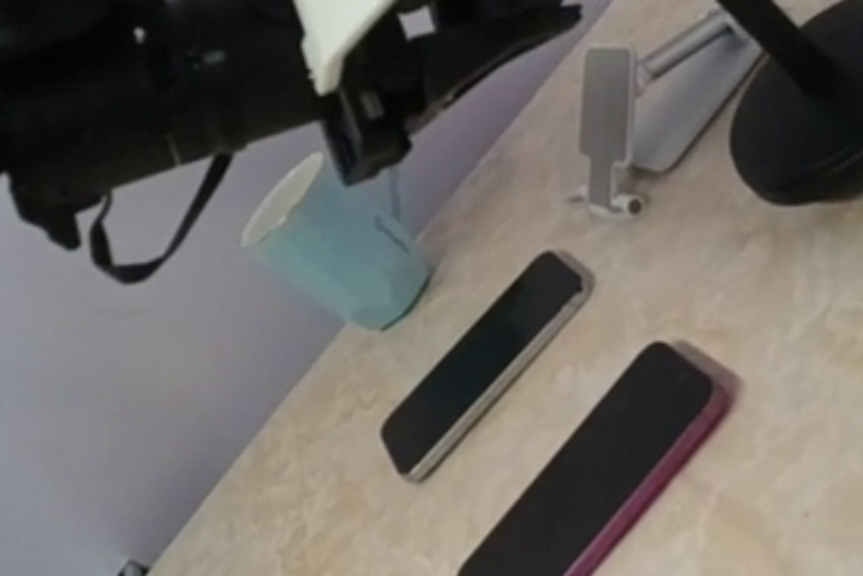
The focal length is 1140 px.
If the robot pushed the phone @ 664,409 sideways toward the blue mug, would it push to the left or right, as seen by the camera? left
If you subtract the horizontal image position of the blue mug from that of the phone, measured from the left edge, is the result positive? yes
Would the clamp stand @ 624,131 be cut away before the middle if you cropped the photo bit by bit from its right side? yes
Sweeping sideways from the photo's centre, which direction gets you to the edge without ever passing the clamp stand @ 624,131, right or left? left
